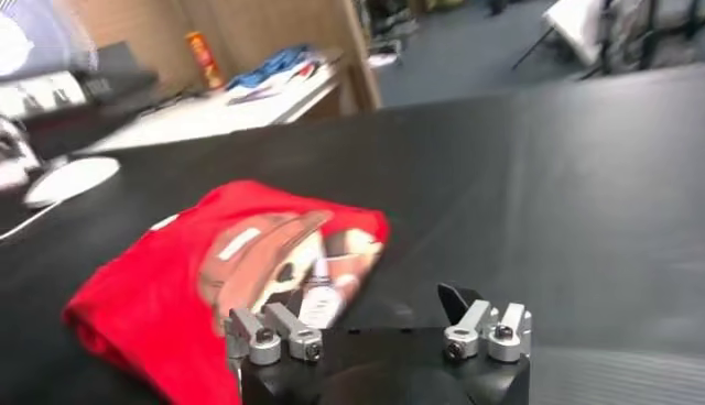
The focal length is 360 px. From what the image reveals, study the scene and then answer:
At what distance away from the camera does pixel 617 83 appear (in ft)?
1.46

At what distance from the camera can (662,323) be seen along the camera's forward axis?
0.20 metres

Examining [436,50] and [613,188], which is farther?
[436,50]

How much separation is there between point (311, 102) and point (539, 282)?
2.868 ft

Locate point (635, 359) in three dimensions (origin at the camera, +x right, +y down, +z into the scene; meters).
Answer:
(0.147, 0.079, 0.188)

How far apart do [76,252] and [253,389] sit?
499 mm

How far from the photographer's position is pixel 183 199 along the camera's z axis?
548 mm

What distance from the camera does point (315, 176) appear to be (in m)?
0.48

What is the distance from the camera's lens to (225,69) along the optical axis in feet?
5.10

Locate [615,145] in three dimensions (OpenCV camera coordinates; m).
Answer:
(0.248, -0.060, 0.343)

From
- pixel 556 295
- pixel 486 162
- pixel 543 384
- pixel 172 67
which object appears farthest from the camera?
pixel 172 67

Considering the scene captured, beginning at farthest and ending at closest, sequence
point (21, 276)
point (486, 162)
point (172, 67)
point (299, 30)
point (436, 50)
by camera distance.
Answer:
point (436, 50), point (172, 67), point (299, 30), point (21, 276), point (486, 162)

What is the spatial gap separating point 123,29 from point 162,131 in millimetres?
850

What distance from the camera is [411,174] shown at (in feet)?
1.35

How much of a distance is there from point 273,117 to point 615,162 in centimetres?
70.6

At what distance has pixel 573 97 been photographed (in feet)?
1.46

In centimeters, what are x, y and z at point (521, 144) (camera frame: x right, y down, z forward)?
(18.2, -7.0, 39.5)

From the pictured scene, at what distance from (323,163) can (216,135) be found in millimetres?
409

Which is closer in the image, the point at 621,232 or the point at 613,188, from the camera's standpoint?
the point at 621,232

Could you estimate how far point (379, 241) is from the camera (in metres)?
0.30

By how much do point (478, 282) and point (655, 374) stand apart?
4.16 inches

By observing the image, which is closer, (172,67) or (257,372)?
(257,372)

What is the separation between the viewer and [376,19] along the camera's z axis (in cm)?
576.0
